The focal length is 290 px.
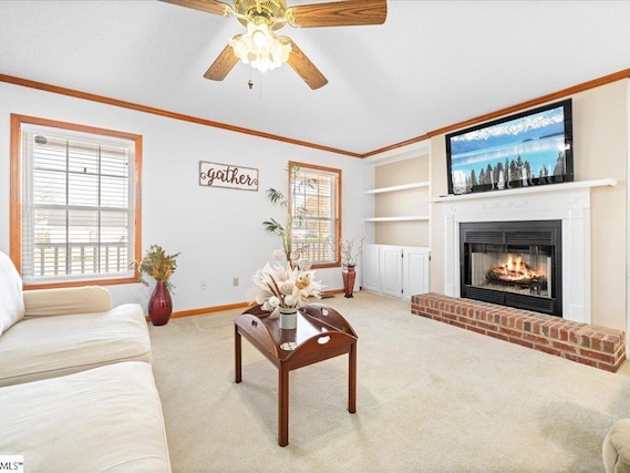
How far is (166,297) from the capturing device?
3449 mm

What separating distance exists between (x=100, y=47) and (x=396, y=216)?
440 centimetres

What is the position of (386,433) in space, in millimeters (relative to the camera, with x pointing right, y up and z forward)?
(397, -1075, 1586)

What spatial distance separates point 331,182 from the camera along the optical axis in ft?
17.3

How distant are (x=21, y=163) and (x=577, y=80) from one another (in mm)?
5477

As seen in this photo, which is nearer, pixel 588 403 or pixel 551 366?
pixel 588 403

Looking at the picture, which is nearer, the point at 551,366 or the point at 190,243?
the point at 551,366

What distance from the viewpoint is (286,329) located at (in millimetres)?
1918

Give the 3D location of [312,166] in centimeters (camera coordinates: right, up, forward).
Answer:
(-2, 117, 491)

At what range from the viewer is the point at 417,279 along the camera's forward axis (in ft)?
14.5

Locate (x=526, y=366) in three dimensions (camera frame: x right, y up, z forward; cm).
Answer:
(174, -106, 235)

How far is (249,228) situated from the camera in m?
4.32

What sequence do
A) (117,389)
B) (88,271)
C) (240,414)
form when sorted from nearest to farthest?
(117,389), (240,414), (88,271)

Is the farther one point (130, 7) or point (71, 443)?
point (130, 7)

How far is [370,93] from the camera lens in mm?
3065

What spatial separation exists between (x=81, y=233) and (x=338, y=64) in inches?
128

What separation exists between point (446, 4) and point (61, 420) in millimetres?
2807

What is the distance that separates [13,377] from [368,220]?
4.88m

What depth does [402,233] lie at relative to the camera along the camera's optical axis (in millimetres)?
5111

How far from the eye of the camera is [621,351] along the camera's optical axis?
2.38 m

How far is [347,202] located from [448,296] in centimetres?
237

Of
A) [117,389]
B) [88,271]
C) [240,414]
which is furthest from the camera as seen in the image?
[88,271]

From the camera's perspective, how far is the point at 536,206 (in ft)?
10.1
